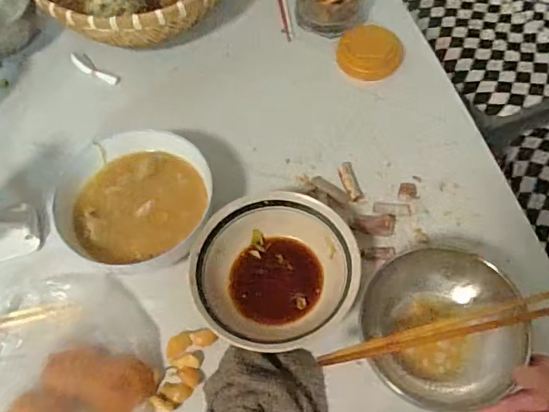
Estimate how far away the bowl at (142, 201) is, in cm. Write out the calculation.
Endpoints: (52, 201), (211, 200)
Real size ≈ 18.4 cm
Size in the image = √((211 − 52)² + (201 − 200)²) = 159 px
Focal length ≈ 500 px
Distance = focal length × real size / size in the image = 500 × 18.4 / 159 = 57.9 cm
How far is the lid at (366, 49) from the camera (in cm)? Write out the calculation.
Endpoints: (335, 52), (405, 52)
Real size ≈ 9.6 cm
Size in the image = 405 − 335 = 70 px
Distance = focal length × real size / size in the image = 500 × 9.6 / 70 = 68.6 cm
